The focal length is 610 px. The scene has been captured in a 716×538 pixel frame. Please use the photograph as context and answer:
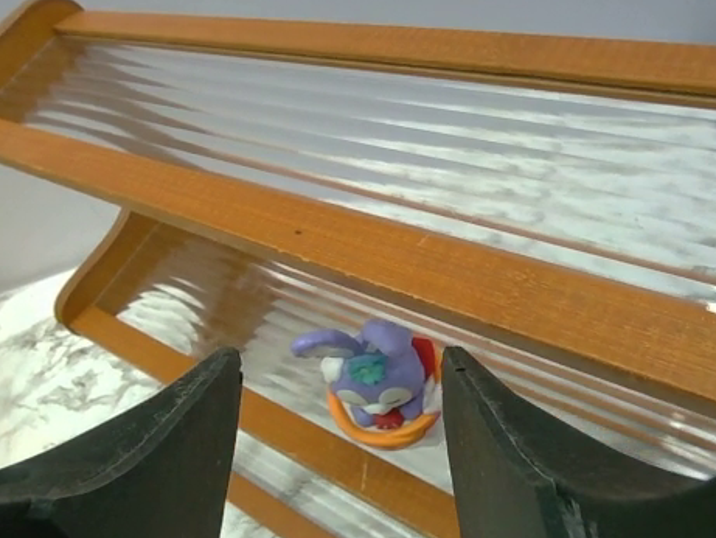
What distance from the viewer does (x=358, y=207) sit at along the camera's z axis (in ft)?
0.622

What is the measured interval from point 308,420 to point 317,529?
0.146 m

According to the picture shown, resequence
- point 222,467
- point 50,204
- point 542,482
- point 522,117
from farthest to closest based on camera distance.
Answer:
point 50,204 → point 522,117 → point 222,467 → point 542,482

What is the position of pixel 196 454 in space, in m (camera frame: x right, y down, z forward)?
(-0.029, 0.033, 0.108)

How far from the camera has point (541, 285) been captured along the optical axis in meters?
0.146

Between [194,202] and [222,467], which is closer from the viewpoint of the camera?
[222,467]

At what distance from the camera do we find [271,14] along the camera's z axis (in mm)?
506

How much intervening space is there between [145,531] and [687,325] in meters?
0.111

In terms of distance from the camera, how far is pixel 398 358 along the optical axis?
0.741ft

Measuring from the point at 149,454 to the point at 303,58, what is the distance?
197 mm

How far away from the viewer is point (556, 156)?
0.572 ft

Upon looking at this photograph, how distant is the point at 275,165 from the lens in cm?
21.8

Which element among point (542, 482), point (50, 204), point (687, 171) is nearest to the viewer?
point (542, 482)

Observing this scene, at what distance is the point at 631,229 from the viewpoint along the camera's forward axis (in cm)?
15.4

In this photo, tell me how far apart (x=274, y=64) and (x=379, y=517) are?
12.26 inches

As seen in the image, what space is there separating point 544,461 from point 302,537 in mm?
372

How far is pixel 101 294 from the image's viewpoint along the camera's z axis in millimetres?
416

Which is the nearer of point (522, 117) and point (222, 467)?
point (222, 467)

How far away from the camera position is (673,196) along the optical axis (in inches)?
6.13

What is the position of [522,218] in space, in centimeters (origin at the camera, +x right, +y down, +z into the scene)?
(4.5, -1.4, 16.7)

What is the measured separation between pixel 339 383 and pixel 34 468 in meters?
0.157

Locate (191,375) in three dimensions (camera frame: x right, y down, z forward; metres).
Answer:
(-0.034, 0.022, 0.124)

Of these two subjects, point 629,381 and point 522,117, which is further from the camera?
point 522,117
